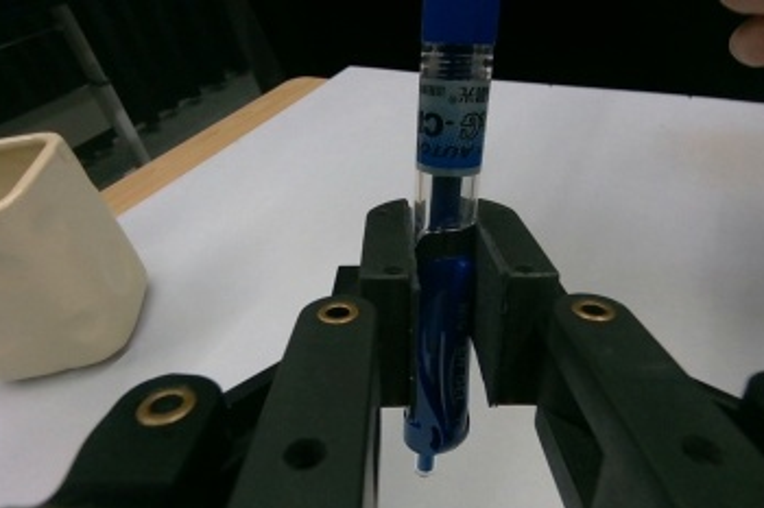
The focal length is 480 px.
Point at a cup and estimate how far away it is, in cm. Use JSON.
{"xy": [42, 267], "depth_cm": 21.8}
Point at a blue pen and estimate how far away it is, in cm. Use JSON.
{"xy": [459, 131], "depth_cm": 7.4}
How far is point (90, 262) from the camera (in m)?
0.242
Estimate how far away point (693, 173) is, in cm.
33.5
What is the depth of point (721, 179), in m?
0.325
